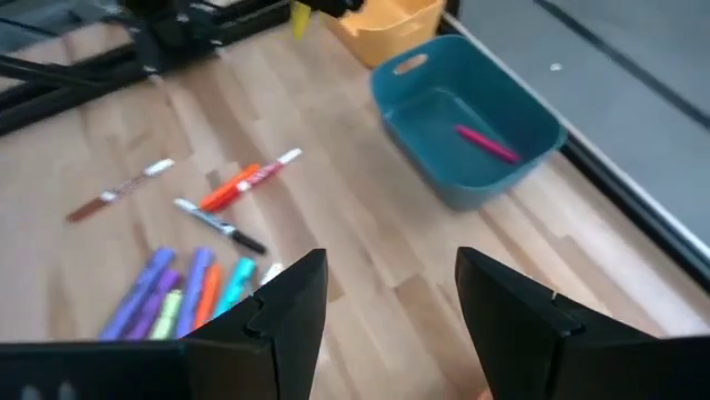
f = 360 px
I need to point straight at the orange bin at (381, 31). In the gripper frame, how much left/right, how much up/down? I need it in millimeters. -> The sideways and vertical offset from the gripper's axis to the orange bin at (381, 31) is 14 mm right and 98 mm up.
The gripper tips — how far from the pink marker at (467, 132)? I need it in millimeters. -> About 394 mm straight-line.
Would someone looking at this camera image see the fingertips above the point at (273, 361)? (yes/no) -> Yes.
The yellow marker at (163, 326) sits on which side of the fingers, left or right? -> Easy: left.
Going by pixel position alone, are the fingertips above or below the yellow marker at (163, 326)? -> In the picture, the fingertips are above the yellow marker at (163, 326).
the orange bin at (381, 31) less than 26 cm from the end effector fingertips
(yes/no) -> No.
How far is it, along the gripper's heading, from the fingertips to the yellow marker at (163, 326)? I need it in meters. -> Approximately 0.201 m.
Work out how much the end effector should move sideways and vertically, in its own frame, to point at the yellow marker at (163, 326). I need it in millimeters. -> Move the gripper 214 mm left and 193 mm down.
